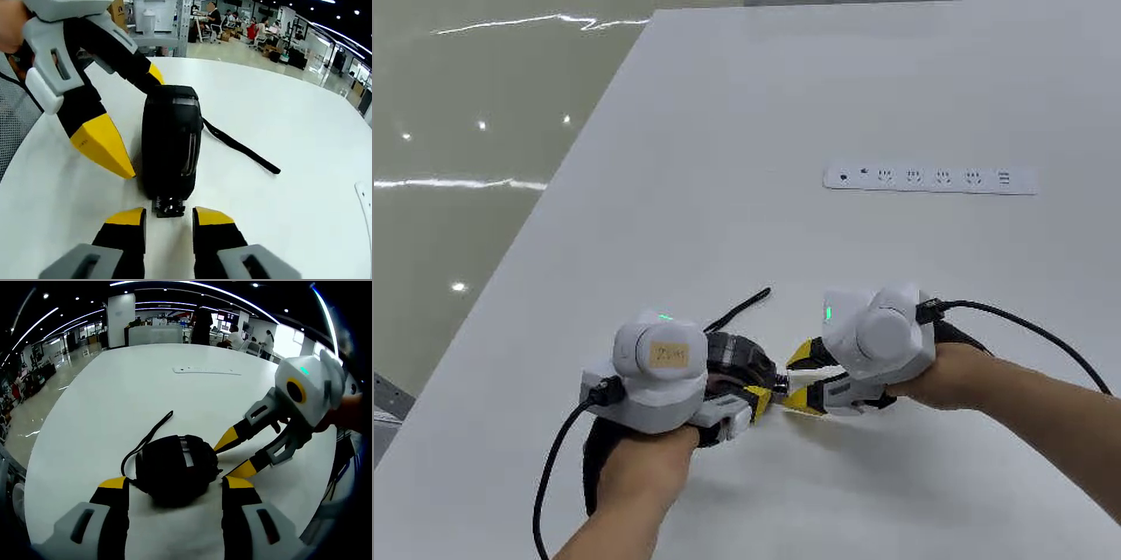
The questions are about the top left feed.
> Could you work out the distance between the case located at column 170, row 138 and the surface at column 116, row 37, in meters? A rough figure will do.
0.12
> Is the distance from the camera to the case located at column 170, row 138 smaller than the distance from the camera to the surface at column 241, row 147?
yes
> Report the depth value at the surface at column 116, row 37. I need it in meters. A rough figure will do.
0.13
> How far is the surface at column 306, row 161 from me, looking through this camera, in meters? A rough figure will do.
0.20
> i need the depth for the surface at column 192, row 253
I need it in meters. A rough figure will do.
0.12
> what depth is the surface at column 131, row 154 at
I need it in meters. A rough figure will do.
0.18
